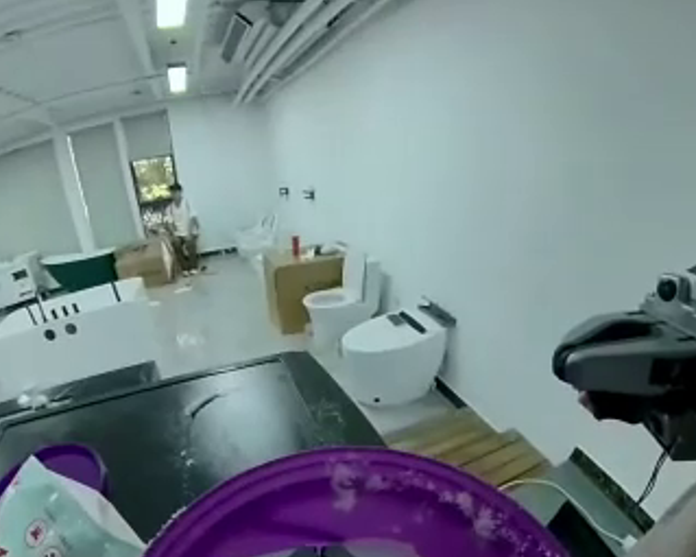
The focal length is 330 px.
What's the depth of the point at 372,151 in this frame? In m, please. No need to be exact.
2.59 m from the camera.
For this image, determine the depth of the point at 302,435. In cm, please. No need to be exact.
I'd say 34 cm.
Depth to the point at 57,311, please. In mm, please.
It's about 2117 mm away.
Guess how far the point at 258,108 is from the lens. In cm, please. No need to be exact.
I'd estimate 487 cm.
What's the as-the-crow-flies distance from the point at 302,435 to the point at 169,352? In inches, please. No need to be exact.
Approximately 108 in.
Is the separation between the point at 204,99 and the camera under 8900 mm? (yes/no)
yes
